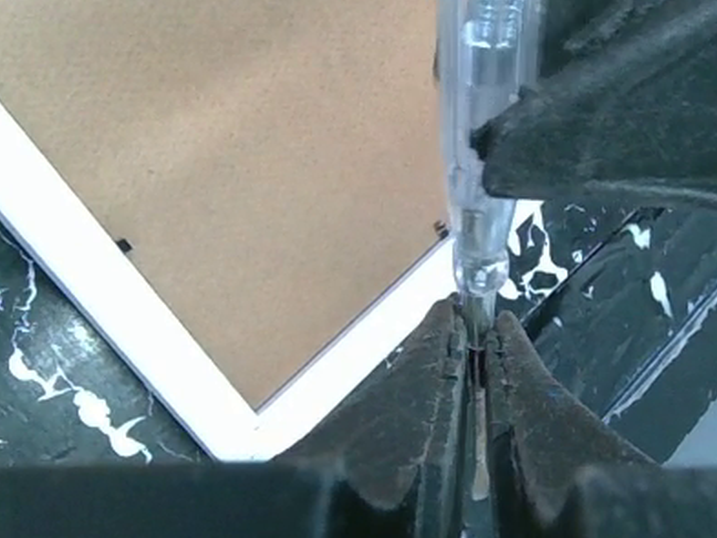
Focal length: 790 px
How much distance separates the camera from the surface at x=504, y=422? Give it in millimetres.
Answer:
Approx. 88 millimetres.
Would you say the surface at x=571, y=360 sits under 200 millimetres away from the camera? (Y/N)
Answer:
N.
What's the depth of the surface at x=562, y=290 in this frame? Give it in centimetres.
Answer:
Approx. 37.8 centimetres.
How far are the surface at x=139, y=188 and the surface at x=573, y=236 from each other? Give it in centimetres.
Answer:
Approx. 20.8 centimetres.
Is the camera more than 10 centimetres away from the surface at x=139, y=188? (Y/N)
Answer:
Y.
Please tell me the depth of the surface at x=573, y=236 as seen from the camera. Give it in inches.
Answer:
Approx. 14.7 inches.
